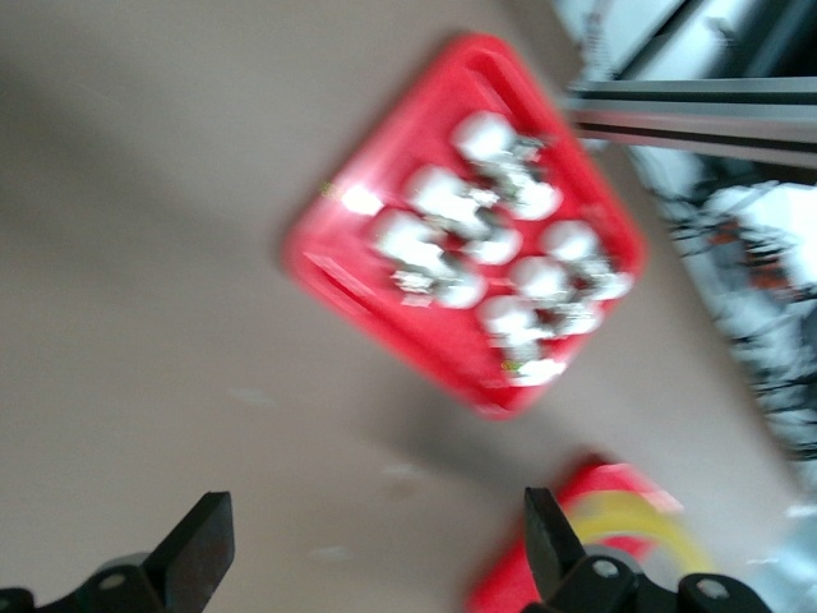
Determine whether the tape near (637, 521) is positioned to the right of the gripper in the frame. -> Yes
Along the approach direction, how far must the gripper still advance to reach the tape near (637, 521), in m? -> 0.276 meters
